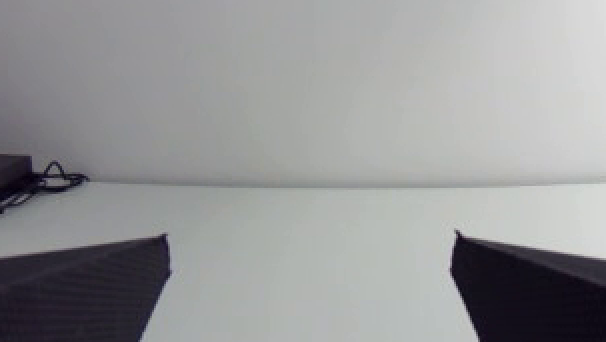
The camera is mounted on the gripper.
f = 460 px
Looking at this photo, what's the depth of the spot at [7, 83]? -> 75.3 cm
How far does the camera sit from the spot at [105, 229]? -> 60.0 cm
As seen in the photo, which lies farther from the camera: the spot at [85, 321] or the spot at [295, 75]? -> the spot at [295, 75]
